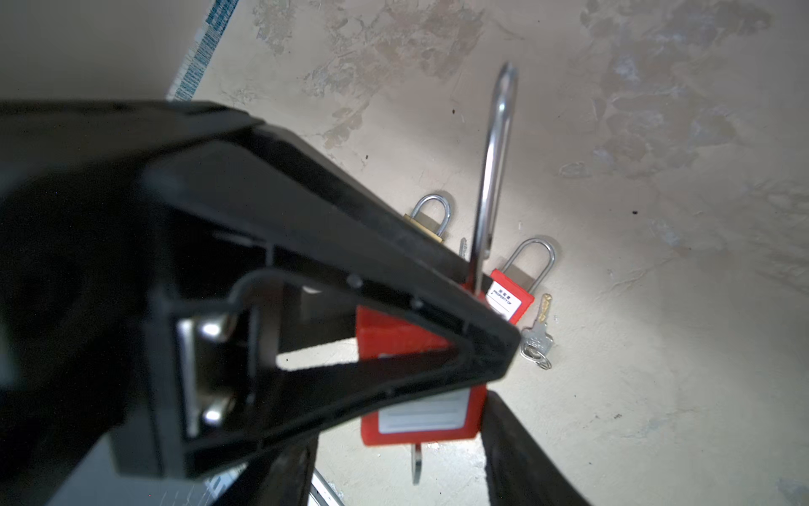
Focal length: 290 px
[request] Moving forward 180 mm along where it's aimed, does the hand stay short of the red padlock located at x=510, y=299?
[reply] No
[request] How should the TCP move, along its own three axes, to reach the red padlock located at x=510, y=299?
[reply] 93 mm right, 53 mm down, 130 mm forward
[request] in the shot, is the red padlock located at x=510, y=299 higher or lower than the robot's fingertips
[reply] Higher
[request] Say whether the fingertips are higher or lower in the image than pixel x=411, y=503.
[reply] Higher
